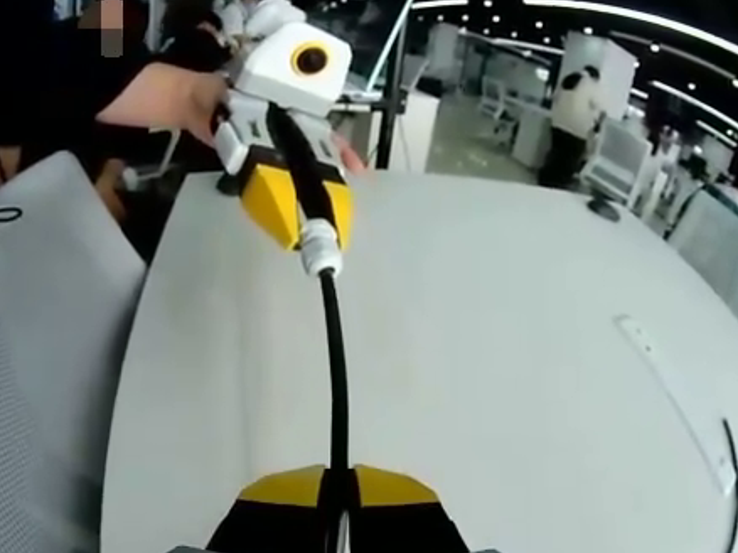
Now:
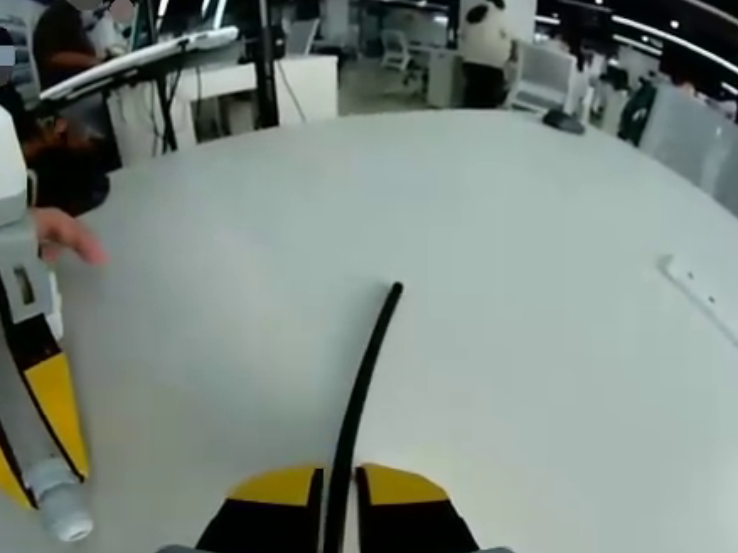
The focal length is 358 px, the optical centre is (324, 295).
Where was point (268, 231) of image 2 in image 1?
[389, 243]
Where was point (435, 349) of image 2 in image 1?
[463, 315]
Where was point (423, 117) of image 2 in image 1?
[495, 186]
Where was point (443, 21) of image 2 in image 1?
[544, 75]
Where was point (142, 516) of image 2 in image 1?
[327, 346]
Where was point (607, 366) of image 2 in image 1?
[548, 350]
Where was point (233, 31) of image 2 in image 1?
[378, 95]
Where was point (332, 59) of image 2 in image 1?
[434, 103]
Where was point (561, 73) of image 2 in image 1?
[636, 156]
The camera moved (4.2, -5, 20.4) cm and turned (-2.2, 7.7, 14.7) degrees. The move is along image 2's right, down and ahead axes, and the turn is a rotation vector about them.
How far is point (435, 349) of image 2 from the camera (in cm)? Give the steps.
Match in image 1: (463, 315)
Lens distortion: too large to triangulate
Estimated depth ≈ 16.7 cm
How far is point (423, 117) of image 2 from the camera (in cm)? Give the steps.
Match in image 1: (495, 186)
Lens distortion: too large to triangulate
Estimated depth ≈ 50.8 cm
